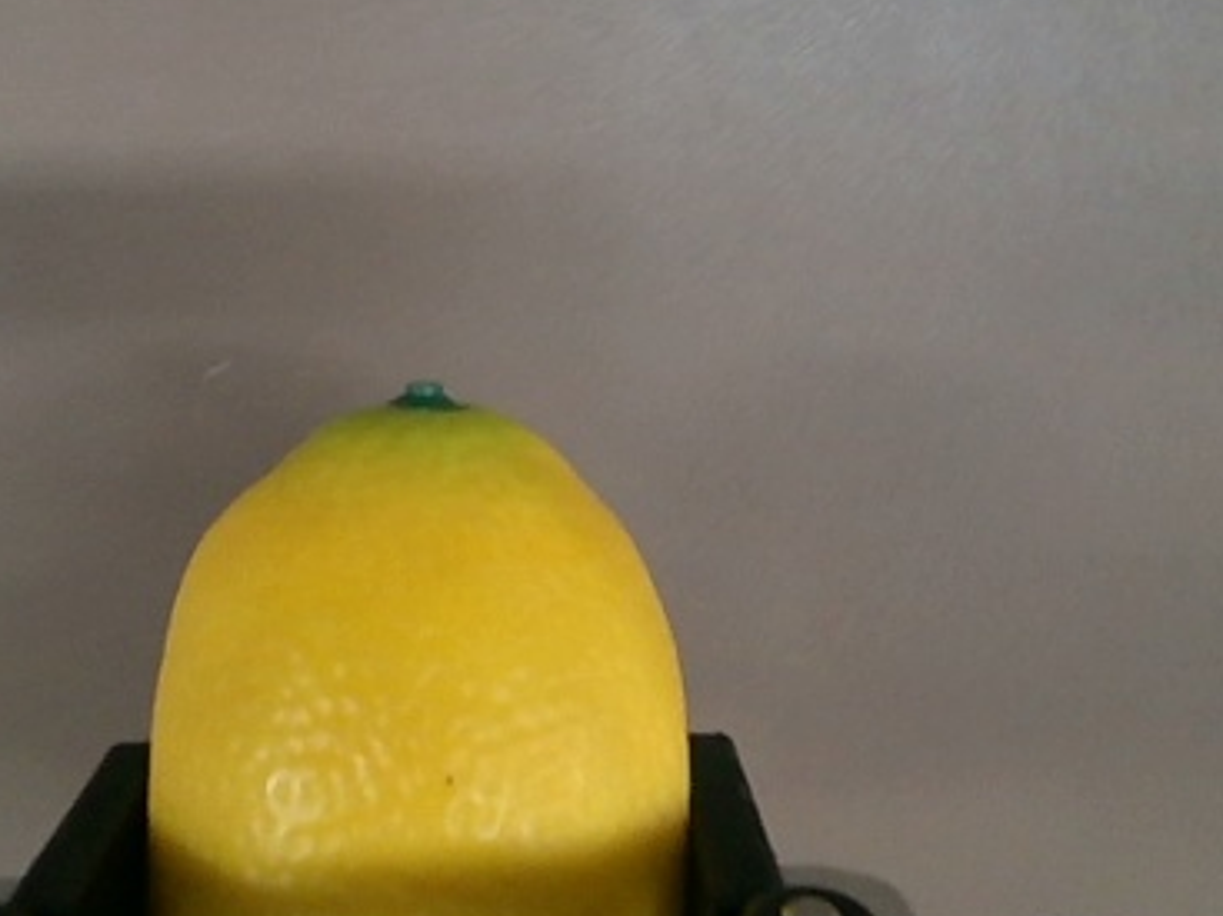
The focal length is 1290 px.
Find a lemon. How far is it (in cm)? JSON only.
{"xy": [418, 767], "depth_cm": 12.0}
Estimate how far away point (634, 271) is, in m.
0.25
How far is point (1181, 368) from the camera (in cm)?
25.1
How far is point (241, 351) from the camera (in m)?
0.25
